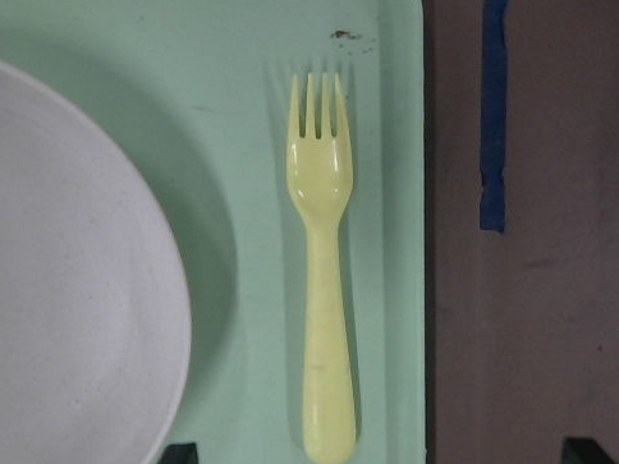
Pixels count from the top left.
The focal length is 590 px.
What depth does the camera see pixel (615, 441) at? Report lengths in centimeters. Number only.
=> 25.6
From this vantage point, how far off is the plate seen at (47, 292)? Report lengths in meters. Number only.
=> 0.236
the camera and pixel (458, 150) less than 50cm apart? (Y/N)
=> Y
